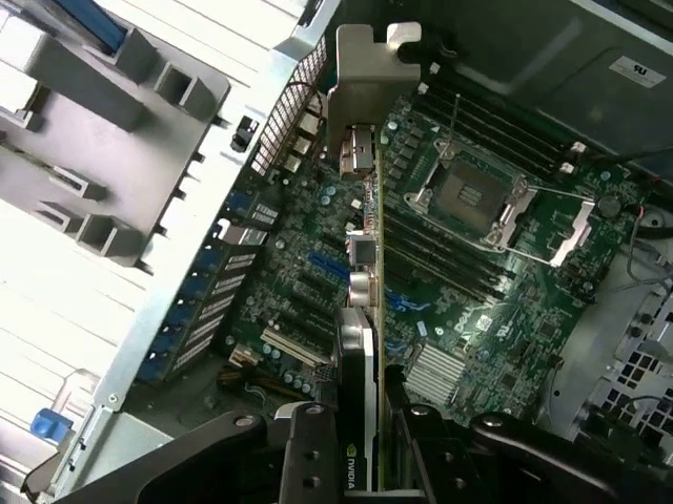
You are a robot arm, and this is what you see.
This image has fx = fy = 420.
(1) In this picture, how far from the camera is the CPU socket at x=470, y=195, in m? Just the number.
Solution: 0.372
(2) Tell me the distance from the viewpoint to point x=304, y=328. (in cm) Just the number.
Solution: 37.5
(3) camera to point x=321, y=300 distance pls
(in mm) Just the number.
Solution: 380
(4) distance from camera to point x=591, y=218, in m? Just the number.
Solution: 0.373
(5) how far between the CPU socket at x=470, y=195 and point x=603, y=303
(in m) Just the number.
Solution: 0.163
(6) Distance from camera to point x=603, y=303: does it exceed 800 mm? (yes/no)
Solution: no
